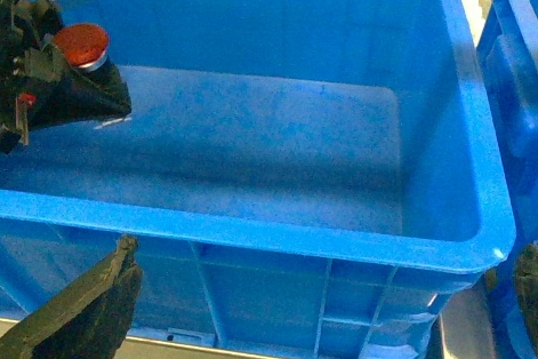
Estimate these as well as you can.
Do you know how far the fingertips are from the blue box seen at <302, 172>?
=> 34.1 cm
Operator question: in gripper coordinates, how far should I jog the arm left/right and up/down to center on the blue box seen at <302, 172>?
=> 0.2 cm to the right, 16.0 cm down
